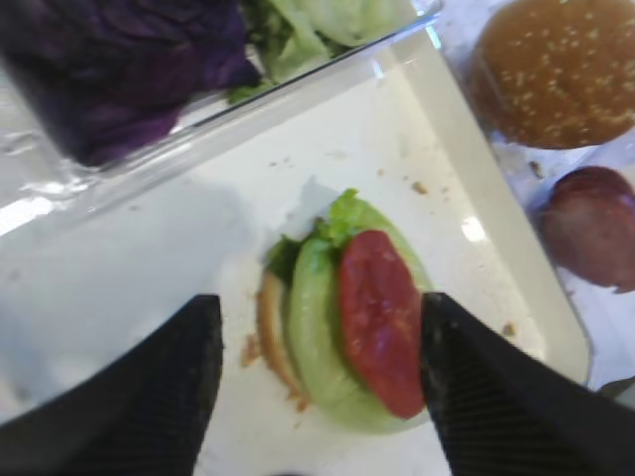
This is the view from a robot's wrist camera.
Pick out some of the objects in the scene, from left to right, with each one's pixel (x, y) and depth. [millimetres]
clear plastic container: [39, 178], 150 mm
purple cabbage: [110, 78], 181 mm
green lettuce leaf: [234, 96], 223 mm
brown burger bun: [273, 294], 214 mm
green lettuce leaf: [282, 258], 216 mm
green lettuce leaf: [285, 38], 233 mm
green lettuce leaf: [315, 335], 200 mm
green lettuce leaf: [349, 215], 218 mm
green lettuce leaf: [349, 23], 248 mm
red tomato slice: [380, 301], 205 mm
white tray: [390, 122], 276 mm
white tray: [532, 174], 334 mm
brown burger bun: [545, 73], 255 mm
clear plastic container: [578, 55], 245 mm

